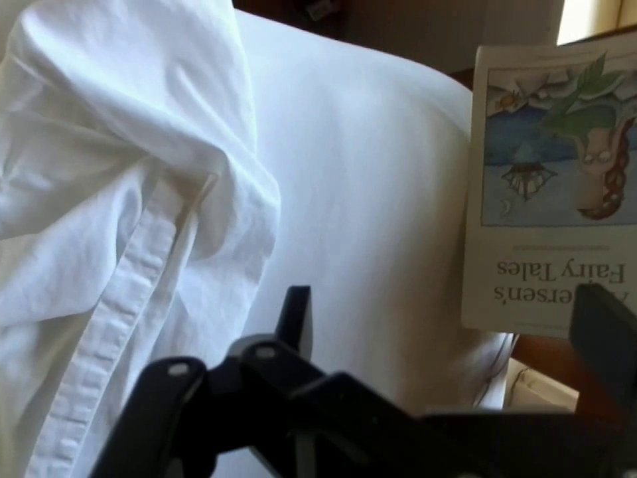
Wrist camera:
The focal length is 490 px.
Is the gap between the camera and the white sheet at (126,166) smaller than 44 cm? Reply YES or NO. YES.
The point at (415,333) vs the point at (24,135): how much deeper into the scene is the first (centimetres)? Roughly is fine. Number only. 12
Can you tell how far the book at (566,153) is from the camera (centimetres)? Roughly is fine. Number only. 31
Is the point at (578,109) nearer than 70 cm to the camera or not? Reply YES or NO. YES.
